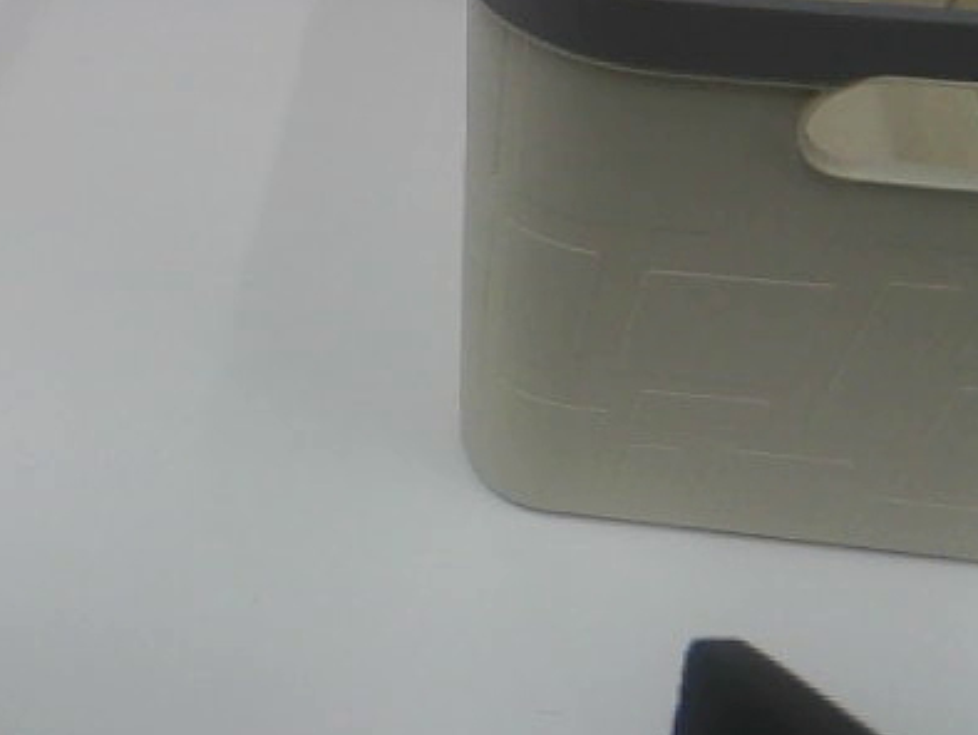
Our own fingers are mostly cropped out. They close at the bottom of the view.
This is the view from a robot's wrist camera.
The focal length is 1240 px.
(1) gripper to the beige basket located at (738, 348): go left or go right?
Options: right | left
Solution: right
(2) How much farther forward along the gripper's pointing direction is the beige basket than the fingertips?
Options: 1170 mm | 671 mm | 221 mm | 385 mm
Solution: 221 mm
